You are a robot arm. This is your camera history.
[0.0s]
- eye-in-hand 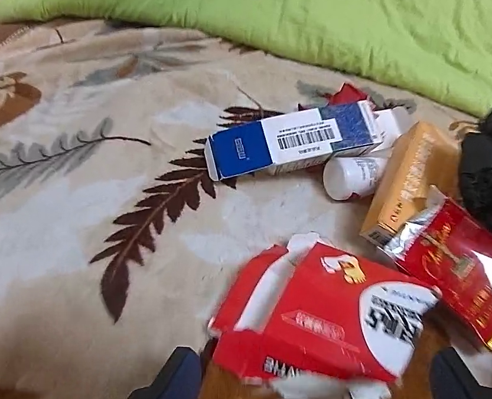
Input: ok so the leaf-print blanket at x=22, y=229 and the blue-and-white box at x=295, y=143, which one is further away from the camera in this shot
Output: The blue-and-white box.
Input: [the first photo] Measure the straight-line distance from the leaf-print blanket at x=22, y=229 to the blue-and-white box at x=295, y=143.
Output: 175 mm.
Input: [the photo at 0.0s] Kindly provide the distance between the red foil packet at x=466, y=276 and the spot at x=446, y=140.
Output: 120 mm.
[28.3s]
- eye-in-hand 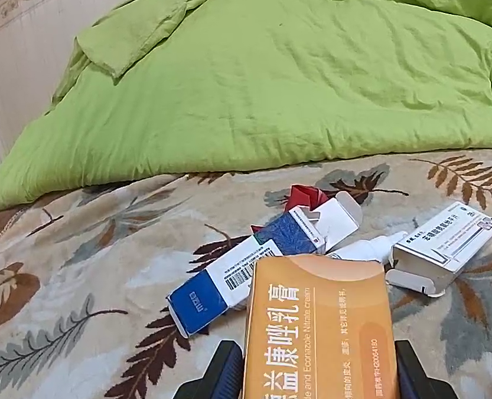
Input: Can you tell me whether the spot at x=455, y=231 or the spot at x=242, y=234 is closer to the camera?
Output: The spot at x=455, y=231.
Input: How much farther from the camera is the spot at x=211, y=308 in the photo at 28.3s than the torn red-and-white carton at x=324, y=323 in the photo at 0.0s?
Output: 87 mm.
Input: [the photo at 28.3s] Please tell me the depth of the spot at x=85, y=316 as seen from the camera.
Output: 263 mm.
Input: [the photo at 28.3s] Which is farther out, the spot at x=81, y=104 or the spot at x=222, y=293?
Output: The spot at x=81, y=104.
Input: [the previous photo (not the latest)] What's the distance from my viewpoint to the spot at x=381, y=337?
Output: 132 mm.
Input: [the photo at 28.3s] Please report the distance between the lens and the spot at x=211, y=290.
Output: 230 mm.
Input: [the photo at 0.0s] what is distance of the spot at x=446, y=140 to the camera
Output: 240 mm.
